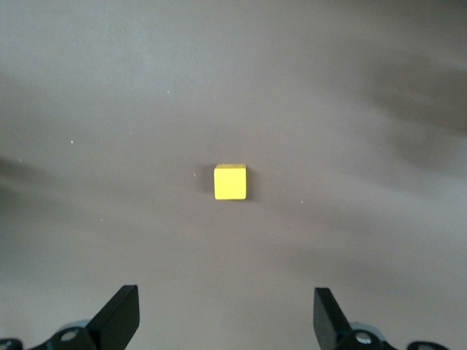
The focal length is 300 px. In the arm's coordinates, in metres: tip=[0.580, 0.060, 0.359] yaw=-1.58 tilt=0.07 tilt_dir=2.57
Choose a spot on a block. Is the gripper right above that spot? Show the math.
Block: pixel (230, 183)
Going straight down, the gripper lands at: (247, 188)
Error right in the picture: about -0.027 m
Error up in the picture: about 0.009 m
Picture right, in the arm's axes = (cos(yaw), sin(yaw)) = (cos(-1.58), sin(-1.58)) = (-0.009, -1.000)
Picture up, in the arm's axes = (-sin(yaw), cos(yaw)) = (1.000, -0.009)
Move = error right * picture right + error up * picture up = -0.027 * (-0.009, -1.000) + 0.009 * (1.000, -0.009) = (0.009, 0.027) m
New position = tip + move = (0.580, 0.060) + (0.009, 0.027) = (0.589, 0.087) m
Length of the move = sqrt(0.009^2 + 0.027^2) = 0.028 m
Lined up (within 0.02 m)? 0.028 >= 0.02, so no
